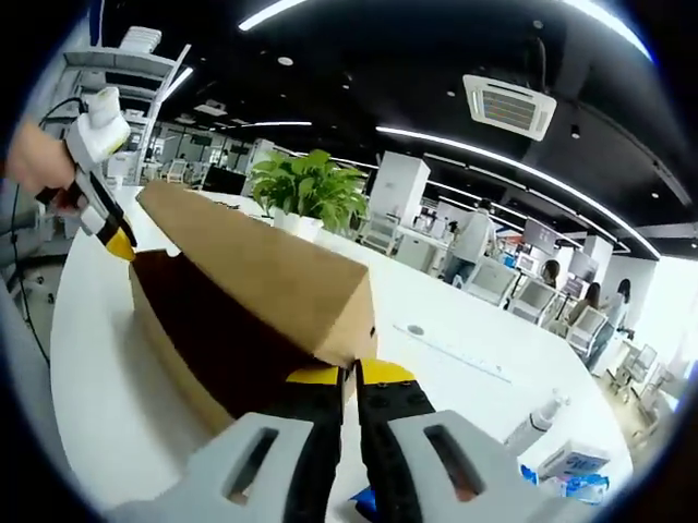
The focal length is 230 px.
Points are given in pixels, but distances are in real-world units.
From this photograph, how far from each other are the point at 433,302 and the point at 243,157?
7119 millimetres

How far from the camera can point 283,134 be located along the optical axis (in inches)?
225.56

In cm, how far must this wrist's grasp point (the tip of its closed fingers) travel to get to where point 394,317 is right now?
39.0

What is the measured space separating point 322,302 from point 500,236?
264.54 inches

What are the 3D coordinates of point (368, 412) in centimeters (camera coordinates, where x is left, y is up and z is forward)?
(-0.6, -5.0, 6.3)

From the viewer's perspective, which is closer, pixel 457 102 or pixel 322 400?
pixel 322 400

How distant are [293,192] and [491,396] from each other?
67.5cm

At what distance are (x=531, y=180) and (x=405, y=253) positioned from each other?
10.796 ft

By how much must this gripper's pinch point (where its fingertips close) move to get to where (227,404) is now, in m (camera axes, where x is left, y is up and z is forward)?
(0.139, -0.097, 0.050)

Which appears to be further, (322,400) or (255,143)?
(255,143)

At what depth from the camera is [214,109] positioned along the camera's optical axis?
172.81 inches

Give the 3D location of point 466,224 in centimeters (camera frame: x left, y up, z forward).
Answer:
(-138.5, 39.6, 249.6)

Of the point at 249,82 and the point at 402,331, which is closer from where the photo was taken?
the point at 402,331

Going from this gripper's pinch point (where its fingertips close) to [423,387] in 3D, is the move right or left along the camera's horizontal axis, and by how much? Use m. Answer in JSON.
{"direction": "right", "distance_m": 0.098}

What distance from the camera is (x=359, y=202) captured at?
70.8 centimetres

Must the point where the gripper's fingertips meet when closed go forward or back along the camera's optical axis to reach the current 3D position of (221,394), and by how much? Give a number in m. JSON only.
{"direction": "forward", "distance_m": 0.055}

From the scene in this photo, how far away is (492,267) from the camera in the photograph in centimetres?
181.1

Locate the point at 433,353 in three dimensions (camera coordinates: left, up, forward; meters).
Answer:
(-0.158, -0.182, 0.392)

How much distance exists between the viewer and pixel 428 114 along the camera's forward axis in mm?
2927

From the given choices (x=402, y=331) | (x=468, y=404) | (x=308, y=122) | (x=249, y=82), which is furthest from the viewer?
(x=308, y=122)

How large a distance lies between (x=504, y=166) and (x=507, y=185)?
3.307 feet

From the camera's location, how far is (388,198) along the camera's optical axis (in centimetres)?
551.0

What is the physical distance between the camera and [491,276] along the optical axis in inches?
72.22

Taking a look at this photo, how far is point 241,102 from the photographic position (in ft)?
13.61

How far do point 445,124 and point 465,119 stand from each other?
0.47 meters

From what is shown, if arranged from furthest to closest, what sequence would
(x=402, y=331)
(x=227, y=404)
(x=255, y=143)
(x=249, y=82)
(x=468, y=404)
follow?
(x=255, y=143) > (x=249, y=82) > (x=402, y=331) > (x=468, y=404) > (x=227, y=404)

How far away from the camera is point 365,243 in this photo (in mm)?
3499
